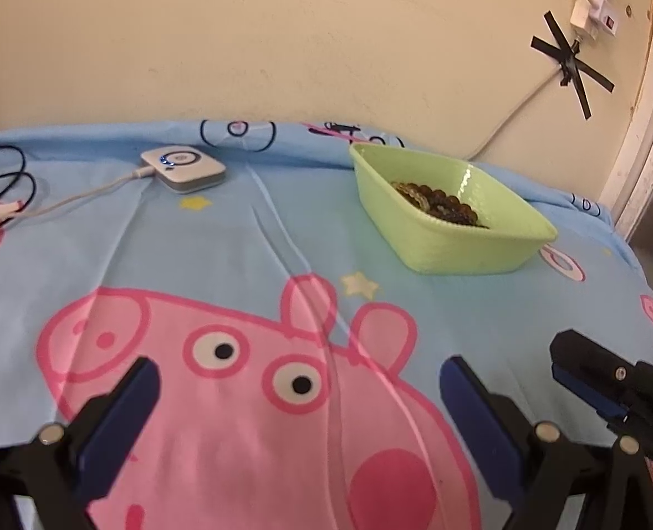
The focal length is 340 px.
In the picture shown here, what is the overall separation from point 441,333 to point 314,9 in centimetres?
34.2

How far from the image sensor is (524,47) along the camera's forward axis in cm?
34.4

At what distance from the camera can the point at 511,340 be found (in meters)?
0.218

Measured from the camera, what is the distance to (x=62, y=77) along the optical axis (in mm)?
265

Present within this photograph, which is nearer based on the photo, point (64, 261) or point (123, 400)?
point (123, 400)

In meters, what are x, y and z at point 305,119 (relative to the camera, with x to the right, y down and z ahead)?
(-0.022, -0.171, 0.378)

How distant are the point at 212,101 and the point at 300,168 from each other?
0.129 m

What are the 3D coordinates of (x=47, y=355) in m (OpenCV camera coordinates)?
(-0.146, 0.048, 0.131)

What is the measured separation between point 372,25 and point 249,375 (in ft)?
1.224

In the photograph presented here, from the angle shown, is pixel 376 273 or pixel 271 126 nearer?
pixel 376 273

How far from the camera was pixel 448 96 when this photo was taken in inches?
15.11

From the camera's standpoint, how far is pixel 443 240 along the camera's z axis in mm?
228

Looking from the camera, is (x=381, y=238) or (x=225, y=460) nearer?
(x=225, y=460)

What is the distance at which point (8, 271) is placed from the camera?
0.532ft

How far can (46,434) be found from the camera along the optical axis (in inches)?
2.20

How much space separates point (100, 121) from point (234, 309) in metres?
0.316

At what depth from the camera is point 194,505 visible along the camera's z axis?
10.3cm

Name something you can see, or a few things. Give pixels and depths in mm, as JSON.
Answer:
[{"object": "green tray", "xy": [460, 249], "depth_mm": 239}, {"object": "beaded jewelry", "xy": [438, 199], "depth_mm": 358}, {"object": "blue bedsheet", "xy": [205, 246], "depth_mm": 231}]
